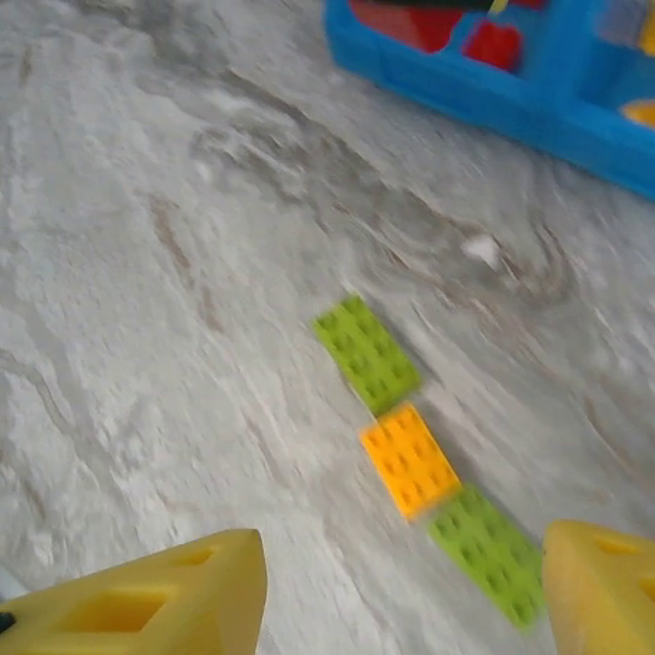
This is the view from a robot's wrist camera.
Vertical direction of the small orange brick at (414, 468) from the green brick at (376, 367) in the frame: down
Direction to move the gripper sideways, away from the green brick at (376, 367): right.
